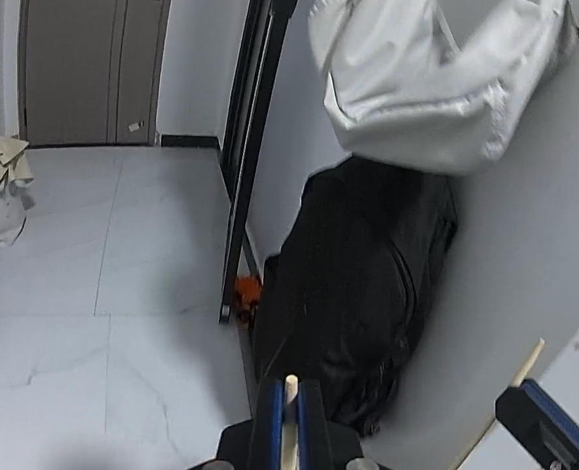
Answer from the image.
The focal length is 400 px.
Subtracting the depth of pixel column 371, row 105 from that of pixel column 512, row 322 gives 2.1 inches.
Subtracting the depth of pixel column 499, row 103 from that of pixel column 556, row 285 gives 2.4 inches.
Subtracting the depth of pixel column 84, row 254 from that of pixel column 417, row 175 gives -33.0 inches.
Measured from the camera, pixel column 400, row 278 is 16.4 inches away.
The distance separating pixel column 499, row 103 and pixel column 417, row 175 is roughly 7.6 inches.
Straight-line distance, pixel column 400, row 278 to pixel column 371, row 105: 7.4 inches.
